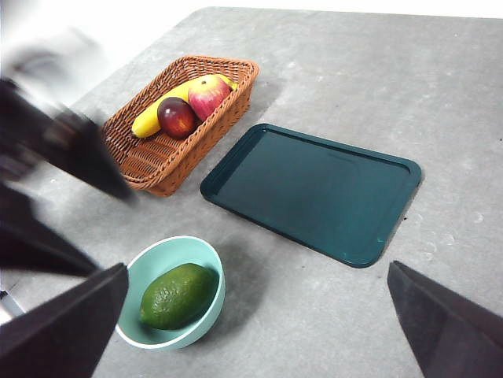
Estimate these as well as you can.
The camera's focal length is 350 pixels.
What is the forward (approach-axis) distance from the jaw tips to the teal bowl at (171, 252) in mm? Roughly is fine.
about 245 millimetres
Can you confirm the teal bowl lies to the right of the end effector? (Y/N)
N
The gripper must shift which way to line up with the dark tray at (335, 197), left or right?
right
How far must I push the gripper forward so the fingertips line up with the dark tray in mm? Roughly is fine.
about 304 millimetres
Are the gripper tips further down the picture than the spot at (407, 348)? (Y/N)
N
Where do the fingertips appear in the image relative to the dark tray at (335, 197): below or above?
below
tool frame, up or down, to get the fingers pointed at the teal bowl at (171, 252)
down
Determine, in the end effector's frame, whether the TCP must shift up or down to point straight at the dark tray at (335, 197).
down
